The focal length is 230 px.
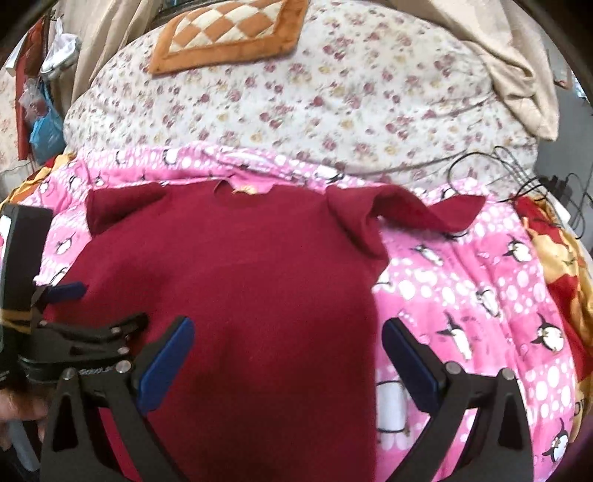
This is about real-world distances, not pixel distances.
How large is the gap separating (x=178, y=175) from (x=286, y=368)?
1.378 ft

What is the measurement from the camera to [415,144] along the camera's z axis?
35.9 cm

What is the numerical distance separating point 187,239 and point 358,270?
19.2cm

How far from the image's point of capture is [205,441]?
0.100 metres

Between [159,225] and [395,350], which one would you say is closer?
[395,350]

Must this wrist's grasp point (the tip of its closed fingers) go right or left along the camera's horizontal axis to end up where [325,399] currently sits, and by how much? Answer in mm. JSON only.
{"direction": "right", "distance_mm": 24}

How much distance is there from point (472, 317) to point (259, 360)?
21.1 centimetres

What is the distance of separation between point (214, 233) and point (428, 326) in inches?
9.81

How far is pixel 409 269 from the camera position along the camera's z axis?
22.6cm

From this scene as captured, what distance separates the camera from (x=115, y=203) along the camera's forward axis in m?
0.254

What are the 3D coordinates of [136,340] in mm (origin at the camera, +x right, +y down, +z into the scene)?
(-125, 73, 149)

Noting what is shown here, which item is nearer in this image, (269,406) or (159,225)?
(269,406)

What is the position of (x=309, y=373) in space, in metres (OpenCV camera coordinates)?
(0.015, 0.081, 0.138)

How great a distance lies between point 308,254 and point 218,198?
178mm

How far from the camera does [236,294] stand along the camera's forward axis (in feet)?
0.621

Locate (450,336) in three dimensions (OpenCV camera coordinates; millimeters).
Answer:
(143, 72, 151)

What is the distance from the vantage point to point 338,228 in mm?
275

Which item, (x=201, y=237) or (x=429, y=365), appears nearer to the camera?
(x=429, y=365)

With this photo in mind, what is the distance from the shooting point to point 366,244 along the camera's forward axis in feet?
0.665

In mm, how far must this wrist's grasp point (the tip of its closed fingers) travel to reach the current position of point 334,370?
55

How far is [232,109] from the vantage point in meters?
0.408

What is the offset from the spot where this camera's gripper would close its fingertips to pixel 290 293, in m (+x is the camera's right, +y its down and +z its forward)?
(0.003, -0.003, 0.062)

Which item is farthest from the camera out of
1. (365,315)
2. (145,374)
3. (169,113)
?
(169,113)

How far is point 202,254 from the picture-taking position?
230mm

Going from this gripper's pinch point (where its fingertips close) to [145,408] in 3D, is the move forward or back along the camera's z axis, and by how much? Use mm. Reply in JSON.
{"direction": "back", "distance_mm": 76}

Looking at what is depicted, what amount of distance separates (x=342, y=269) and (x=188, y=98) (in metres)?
0.517

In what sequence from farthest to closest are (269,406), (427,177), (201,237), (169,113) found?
(169,113) > (427,177) > (201,237) > (269,406)
